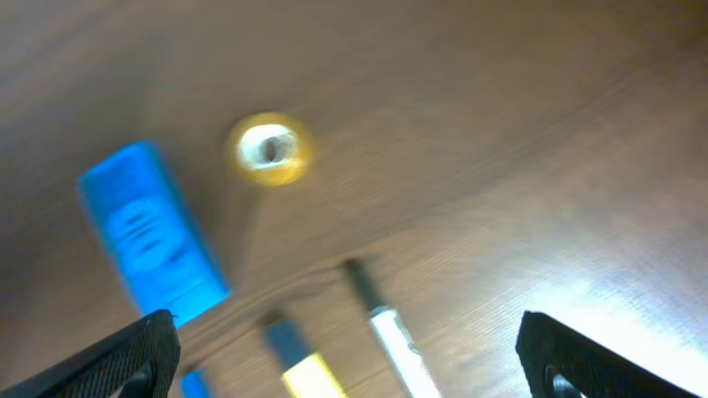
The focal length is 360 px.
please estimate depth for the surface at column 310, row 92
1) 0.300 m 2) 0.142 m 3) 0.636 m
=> 1
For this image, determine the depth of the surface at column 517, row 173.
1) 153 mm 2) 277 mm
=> 2
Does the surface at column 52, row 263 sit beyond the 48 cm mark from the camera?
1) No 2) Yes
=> 1
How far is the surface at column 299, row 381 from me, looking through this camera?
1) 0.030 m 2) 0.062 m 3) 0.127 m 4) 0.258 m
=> 4
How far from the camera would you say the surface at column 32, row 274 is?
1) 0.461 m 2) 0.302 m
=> 2
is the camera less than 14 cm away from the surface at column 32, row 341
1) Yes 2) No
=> 2
